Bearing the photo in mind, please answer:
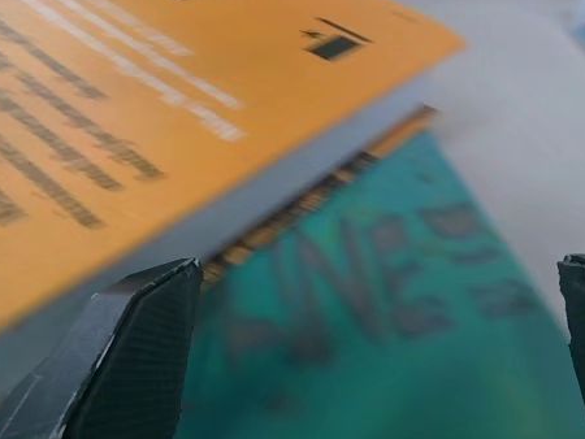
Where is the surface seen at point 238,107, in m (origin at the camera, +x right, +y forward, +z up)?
(-0.014, 0.134, 0.029)

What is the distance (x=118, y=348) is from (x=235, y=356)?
0.152 feet

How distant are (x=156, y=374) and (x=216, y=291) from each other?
0.156 ft

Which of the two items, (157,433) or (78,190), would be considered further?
(78,190)

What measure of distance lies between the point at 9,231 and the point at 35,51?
0.073 metres

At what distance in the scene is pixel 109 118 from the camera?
5.04 inches

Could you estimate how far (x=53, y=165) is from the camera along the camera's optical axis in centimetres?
11.5

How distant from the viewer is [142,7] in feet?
0.572

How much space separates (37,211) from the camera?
0.105 meters

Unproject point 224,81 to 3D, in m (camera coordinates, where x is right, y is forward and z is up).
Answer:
(-0.018, 0.143, 0.038)

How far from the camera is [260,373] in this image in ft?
0.354

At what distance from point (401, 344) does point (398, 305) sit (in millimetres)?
11

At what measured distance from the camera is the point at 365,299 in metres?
0.123

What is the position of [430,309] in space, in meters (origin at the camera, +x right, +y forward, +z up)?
(0.033, 0.121, -0.022)

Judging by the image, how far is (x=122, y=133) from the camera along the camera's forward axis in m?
0.124

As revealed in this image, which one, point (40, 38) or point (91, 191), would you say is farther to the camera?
point (40, 38)

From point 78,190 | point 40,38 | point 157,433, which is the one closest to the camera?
point 157,433

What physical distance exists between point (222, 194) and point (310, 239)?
34 mm

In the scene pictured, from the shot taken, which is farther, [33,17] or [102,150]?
[33,17]

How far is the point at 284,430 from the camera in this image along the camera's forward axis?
0.099 metres

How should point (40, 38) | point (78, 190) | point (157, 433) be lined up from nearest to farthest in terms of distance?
1. point (157, 433)
2. point (78, 190)
3. point (40, 38)

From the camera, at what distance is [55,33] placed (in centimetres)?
15.9
